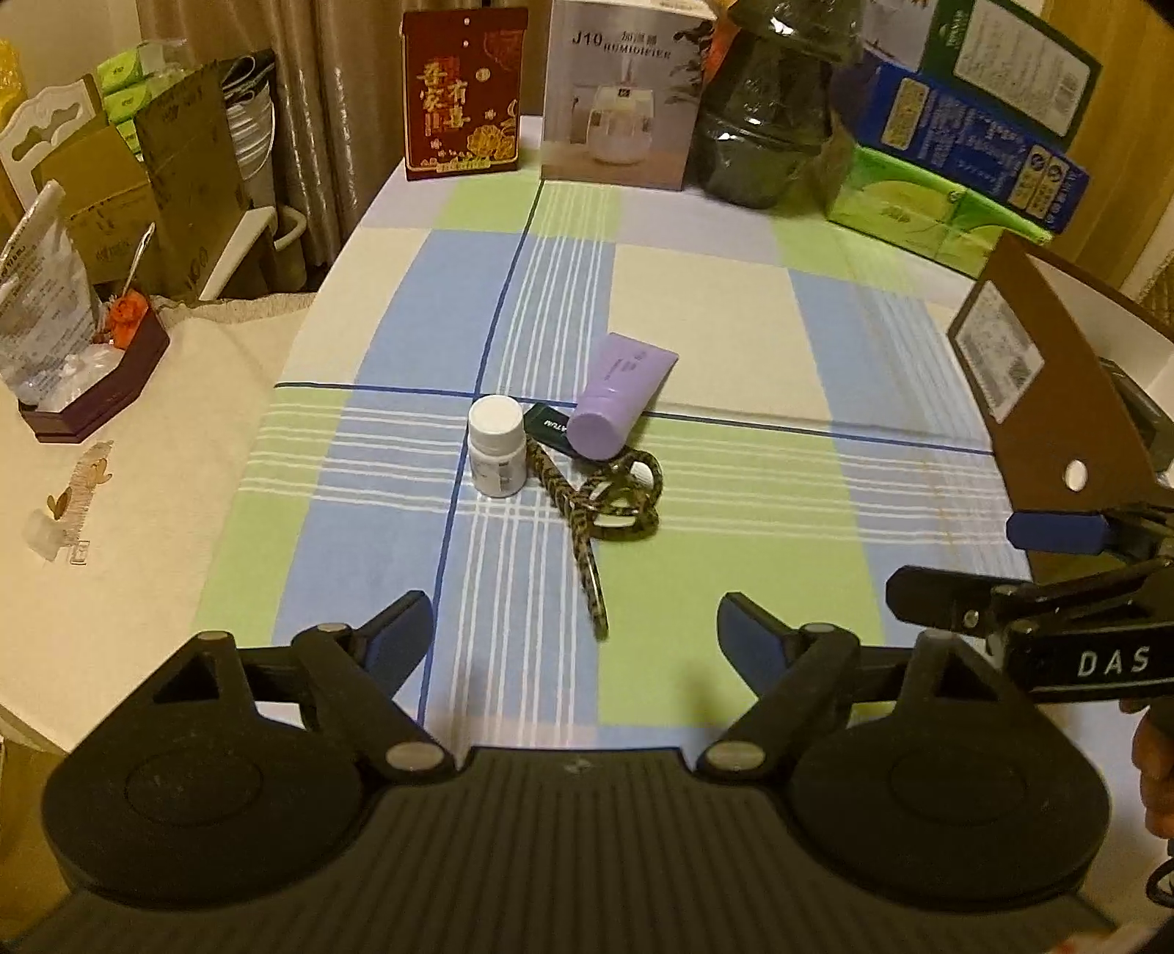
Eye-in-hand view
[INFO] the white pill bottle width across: 2.7 cm
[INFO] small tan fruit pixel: Small tan fruit not visible
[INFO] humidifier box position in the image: (624, 102)
